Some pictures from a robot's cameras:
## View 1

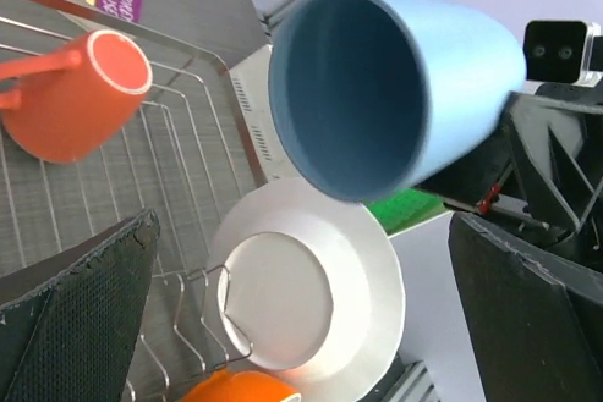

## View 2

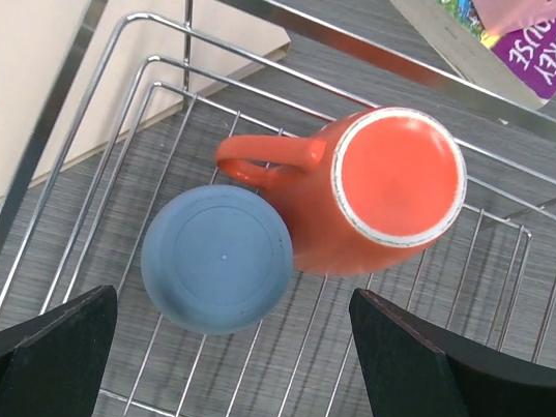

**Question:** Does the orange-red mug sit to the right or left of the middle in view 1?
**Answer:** left

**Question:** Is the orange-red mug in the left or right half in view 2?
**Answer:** right

